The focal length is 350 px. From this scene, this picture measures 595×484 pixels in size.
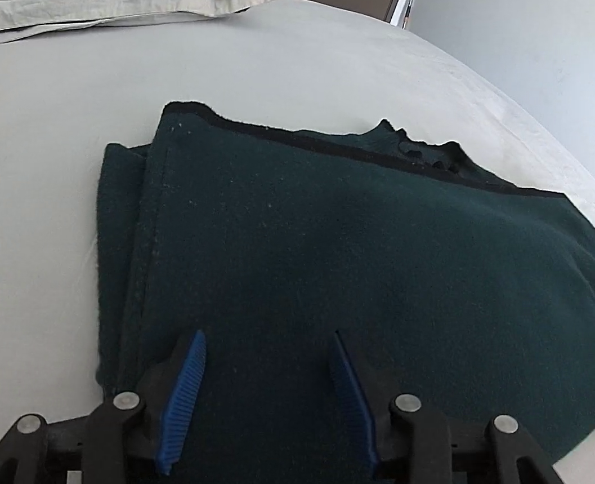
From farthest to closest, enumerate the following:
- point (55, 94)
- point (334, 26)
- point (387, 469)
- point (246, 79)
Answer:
point (334, 26) > point (246, 79) > point (55, 94) > point (387, 469)

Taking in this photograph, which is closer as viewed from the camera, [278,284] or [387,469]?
[387,469]

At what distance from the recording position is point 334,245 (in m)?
0.173

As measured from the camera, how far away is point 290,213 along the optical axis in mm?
179

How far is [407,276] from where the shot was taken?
0.562 ft

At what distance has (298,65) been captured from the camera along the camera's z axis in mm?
412

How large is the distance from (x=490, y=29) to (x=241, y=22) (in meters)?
1.824

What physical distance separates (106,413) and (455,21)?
2551mm

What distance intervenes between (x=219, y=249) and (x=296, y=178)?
0.073m

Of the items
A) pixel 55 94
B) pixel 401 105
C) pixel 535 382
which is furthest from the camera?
pixel 401 105

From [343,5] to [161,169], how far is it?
276.7 centimetres

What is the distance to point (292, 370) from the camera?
0.403ft

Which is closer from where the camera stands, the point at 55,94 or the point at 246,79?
the point at 55,94

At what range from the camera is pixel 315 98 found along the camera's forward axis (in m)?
0.346

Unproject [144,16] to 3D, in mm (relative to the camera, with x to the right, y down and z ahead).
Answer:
(-232, -359, 417)

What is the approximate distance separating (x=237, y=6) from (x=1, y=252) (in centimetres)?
53.4

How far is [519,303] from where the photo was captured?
18.4 centimetres

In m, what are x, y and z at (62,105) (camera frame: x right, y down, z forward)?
(-0.200, -0.119, 0.228)

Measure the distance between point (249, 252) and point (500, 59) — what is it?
6.867 feet

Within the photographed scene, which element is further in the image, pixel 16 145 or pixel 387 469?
pixel 16 145

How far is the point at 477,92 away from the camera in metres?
0.684

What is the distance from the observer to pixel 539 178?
43.0cm

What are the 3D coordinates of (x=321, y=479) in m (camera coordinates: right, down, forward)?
(0.010, 0.081, 0.097)
